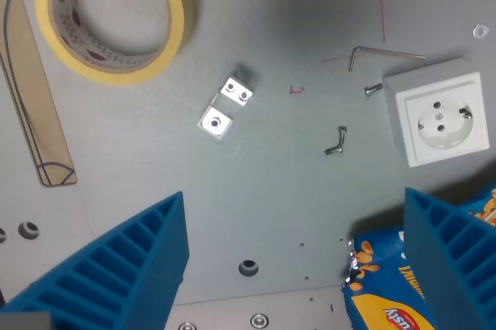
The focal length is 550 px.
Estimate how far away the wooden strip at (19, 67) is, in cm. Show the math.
Actual size ≈ 3.0 cm
Edge pixels: (5, 72), (40, 62)
Apparent size = √((40 − 5)² + (72 − 62)²) = 36 px
Distance = focal length × actual size / apparent size = 550 × 3.0 / 36 = 45.8 cm
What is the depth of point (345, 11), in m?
0.42
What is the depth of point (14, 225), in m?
0.48
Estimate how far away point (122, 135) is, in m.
0.45
